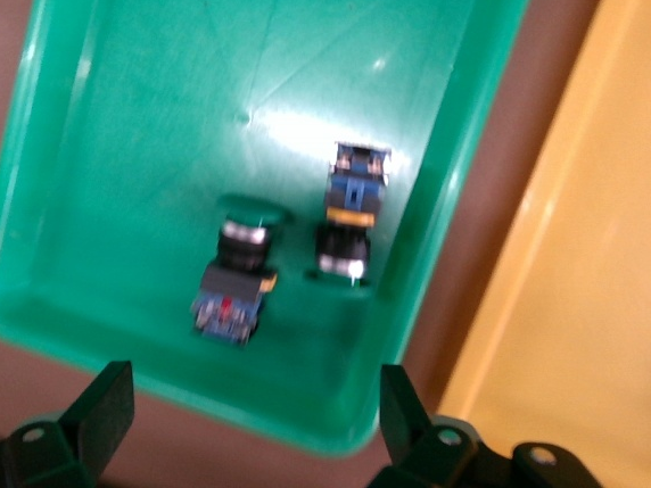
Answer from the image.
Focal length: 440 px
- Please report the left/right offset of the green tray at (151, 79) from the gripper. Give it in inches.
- 2.8 inches left
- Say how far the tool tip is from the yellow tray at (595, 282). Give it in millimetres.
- approximately 199 millimetres
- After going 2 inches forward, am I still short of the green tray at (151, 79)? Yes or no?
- yes
